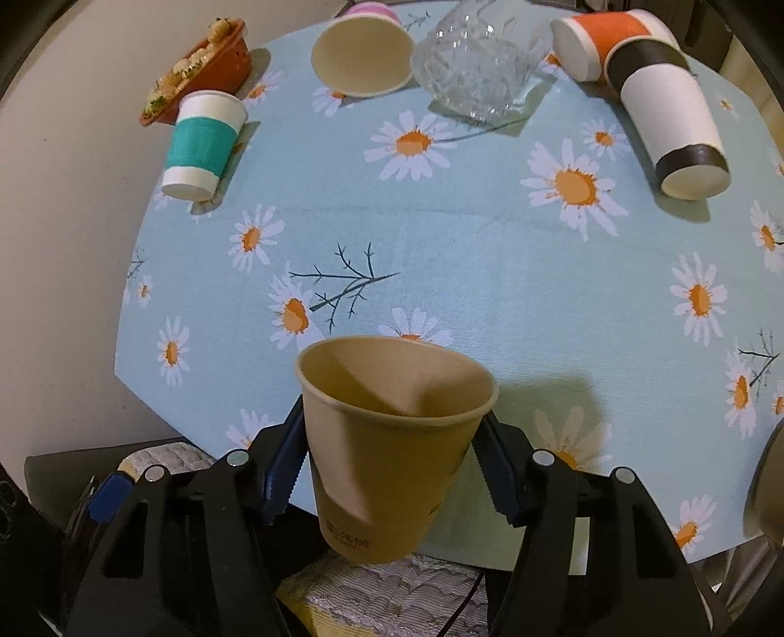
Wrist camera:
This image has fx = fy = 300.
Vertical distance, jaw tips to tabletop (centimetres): 2.7
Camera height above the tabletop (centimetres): 15.4
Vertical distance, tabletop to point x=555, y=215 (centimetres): 0.0
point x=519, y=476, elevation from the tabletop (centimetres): 7.2
